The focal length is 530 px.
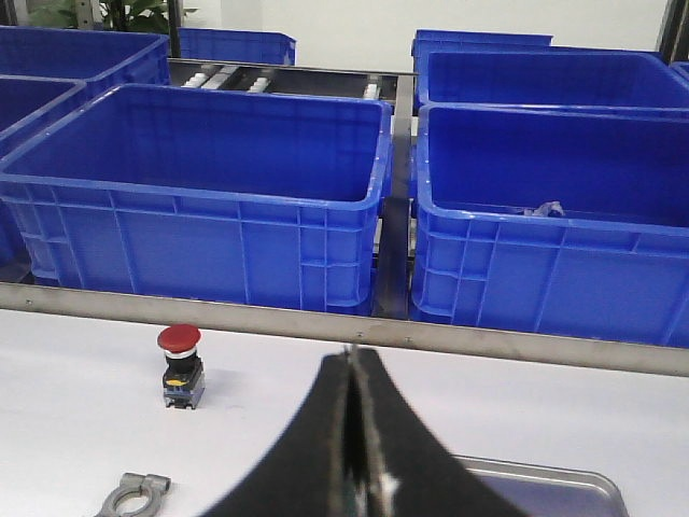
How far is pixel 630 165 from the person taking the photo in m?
0.77

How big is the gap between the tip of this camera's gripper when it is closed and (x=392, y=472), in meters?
0.05

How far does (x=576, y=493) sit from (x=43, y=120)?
752mm

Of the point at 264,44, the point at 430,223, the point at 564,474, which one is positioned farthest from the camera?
the point at 264,44

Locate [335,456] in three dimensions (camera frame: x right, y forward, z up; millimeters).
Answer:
(-1, 75, -29)

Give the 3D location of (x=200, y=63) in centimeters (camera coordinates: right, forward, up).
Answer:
(-38.8, 147.5, 50.6)

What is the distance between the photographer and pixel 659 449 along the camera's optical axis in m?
0.48

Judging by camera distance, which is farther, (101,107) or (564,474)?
(101,107)

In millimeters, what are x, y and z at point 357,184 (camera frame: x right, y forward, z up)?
(27, 850, 99)

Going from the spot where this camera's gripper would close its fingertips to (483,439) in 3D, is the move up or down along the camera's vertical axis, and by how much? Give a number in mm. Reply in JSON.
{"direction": "down", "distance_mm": 145}

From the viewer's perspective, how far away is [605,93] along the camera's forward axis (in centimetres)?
100.5

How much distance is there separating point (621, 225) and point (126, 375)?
512 millimetres

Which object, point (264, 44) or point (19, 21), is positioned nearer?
point (19, 21)

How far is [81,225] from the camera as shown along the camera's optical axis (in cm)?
59.2

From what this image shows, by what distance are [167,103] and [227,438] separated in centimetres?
54.6

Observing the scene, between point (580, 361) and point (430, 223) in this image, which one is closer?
point (430, 223)

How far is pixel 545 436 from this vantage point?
0.49 meters

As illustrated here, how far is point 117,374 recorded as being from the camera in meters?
0.55

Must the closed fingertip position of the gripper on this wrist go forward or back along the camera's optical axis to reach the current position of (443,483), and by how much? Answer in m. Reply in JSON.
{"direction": "back", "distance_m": 0.049}

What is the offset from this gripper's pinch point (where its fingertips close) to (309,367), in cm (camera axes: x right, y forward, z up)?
(-3.7, 45.5, -9.9)

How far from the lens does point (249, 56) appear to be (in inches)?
81.85

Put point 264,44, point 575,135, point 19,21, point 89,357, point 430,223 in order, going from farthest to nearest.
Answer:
point 264,44, point 19,21, point 575,135, point 89,357, point 430,223

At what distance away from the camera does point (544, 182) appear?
804mm

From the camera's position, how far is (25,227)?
1.989ft

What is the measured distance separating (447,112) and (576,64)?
0.39 m

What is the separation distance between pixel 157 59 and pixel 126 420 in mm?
769

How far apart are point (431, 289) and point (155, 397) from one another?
303mm
